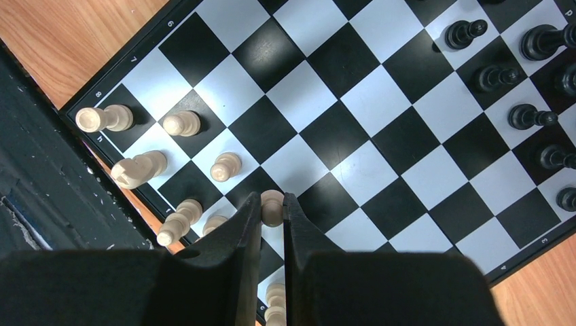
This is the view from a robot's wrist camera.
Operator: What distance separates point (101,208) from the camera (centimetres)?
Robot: 21.1 centimetres
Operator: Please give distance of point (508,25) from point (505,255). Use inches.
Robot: 5.8 inches
